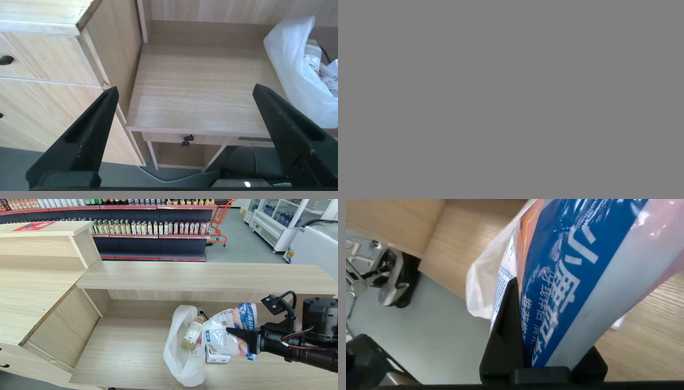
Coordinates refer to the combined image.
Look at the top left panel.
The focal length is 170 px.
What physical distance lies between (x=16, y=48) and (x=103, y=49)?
5.06 inches

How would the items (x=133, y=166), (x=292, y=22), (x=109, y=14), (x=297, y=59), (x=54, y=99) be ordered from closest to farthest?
(x=109, y=14), (x=297, y=59), (x=54, y=99), (x=292, y=22), (x=133, y=166)

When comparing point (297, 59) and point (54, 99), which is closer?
point (297, 59)

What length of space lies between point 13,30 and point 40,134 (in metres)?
0.503

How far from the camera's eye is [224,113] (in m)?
0.410

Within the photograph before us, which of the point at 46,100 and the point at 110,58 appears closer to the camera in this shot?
the point at 110,58

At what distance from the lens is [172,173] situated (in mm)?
917

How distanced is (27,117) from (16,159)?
728mm

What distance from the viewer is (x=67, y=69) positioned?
0.298 meters

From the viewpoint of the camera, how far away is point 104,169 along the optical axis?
36.64 inches

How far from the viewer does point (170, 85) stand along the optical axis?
454mm

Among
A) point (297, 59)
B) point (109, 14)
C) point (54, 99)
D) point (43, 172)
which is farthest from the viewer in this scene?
point (54, 99)

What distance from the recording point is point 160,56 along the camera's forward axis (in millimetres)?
513

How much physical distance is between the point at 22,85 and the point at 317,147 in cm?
46.8

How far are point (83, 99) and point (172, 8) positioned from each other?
0.411m

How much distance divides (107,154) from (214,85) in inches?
22.36

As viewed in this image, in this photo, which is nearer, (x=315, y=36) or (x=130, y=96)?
(x=130, y=96)

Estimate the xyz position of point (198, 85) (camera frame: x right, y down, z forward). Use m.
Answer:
(0.080, -0.037, 0.457)

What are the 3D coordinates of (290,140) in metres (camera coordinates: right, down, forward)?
(0.063, 0.021, 0.088)

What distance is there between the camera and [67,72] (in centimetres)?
30.7

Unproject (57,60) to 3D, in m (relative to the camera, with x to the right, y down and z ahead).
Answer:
(-0.179, -0.063, 0.284)

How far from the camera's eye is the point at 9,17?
23.4 cm

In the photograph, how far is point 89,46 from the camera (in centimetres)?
27.0
